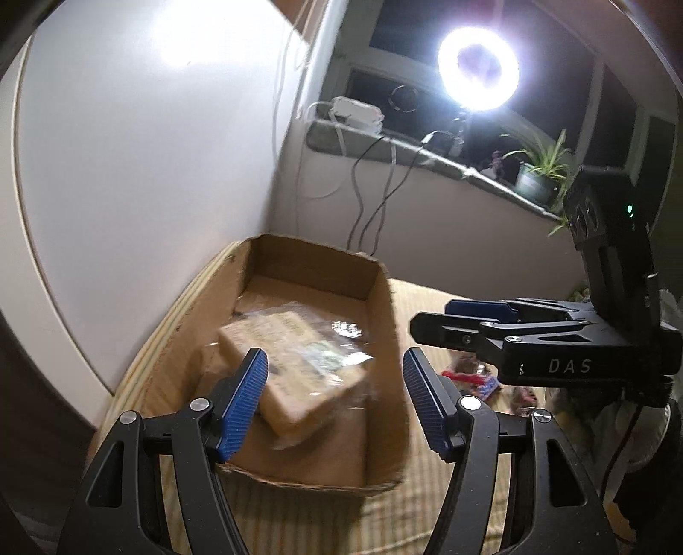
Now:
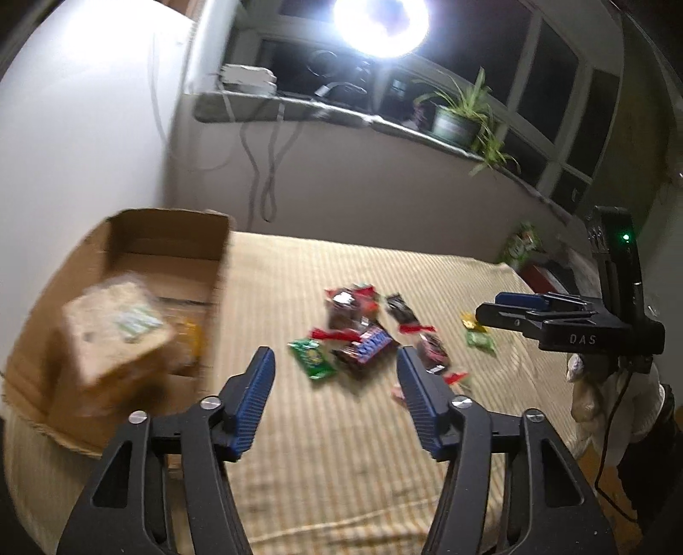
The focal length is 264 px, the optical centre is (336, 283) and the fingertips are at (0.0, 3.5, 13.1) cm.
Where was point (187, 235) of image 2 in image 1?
[333, 271]
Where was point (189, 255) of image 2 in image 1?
[330, 290]
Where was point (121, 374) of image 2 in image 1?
[326, 411]
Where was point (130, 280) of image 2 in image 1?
[296, 311]
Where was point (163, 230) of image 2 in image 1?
[307, 262]
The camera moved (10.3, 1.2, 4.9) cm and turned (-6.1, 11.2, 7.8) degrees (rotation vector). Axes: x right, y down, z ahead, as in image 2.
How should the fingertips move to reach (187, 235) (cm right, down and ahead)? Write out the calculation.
In image 1: (333, 271)
Lens distortion: too large to triangulate
Depth by eye: about 27.2 cm
Right of the camera: about -17.6 cm
Down from the camera: about -5.7 cm
Offset = (right, down, depth) - fingertips = (-17.6, -5.7, 27.2) - (0.0, 3.5, 13.1) = (-17.6, -9.2, 14.1) cm
Between the fingers? no
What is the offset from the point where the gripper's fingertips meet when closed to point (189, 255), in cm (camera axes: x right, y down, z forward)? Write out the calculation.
In image 1: (330, 290)
Lens distortion: too large to triangulate
Depth by eye: about 28.4 cm
Right of the camera: about -17.9 cm
Down from the camera: about -3.4 cm
Offset = (right, down, depth) - fingertips = (-17.9, -3.4, 28.4) - (0.0, 3.5, 13.1) = (-17.9, -6.9, 15.3) cm
Between the fingers? no
